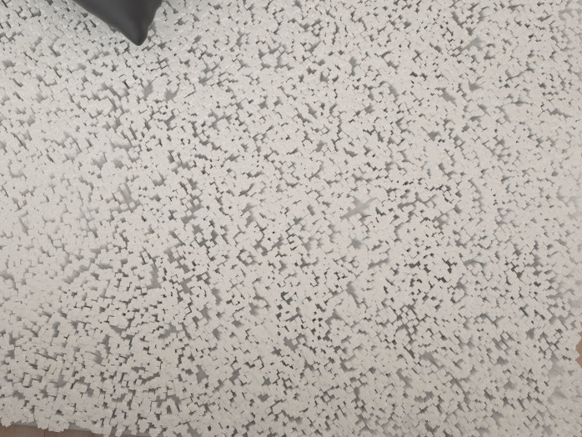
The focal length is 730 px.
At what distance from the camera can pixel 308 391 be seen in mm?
1389

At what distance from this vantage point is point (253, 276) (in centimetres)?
138

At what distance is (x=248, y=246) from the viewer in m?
1.38

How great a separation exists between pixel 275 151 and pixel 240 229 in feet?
0.54

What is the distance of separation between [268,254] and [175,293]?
18cm

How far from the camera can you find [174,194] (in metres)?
1.37

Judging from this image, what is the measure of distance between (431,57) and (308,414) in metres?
0.71

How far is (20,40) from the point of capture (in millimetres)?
1343

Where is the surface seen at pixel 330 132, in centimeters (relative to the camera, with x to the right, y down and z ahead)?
(8, -17, 141)

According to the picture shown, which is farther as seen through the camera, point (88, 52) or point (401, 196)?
point (401, 196)

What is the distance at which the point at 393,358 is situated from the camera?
4.62 feet

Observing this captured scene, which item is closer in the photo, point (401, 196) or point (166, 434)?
point (166, 434)

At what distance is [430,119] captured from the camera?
4.69 feet

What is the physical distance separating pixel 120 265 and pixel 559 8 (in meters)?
1.00

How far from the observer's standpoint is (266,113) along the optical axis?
1.39m

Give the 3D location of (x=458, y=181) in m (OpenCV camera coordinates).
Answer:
(0.32, -0.07, 1.43)

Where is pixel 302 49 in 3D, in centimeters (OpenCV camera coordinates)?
(2, -33, 140)

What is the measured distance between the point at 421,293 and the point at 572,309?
295 mm

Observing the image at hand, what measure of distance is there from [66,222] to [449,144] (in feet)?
2.43

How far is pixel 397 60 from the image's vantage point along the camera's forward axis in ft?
4.67
